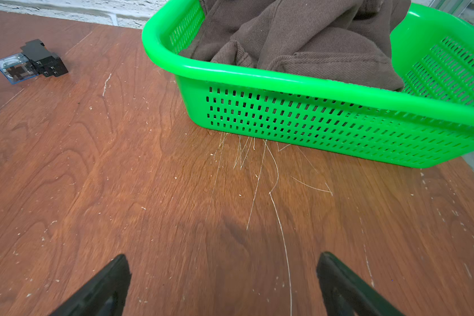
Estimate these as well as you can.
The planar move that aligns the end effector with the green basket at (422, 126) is 6.7 inches right and 1.4 inches up.
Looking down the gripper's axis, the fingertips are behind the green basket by 3.9 inches.
